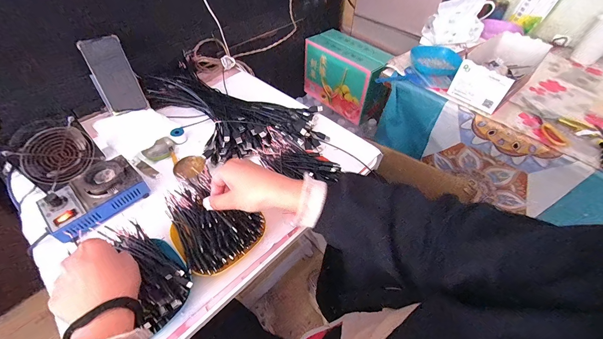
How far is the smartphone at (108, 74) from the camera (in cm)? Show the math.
Opposite edges: (95, 38), (129, 110)
Real size across the line of sight ~ 18.4 cm
Apparent size = sqrt((129 - 95)**2 + (110 - 38)**2) = 80 px
Focal length ~ 270 px
Distance = focal length * real size / apparent size = 270 * 18.4 / 80 = 62.1 cm
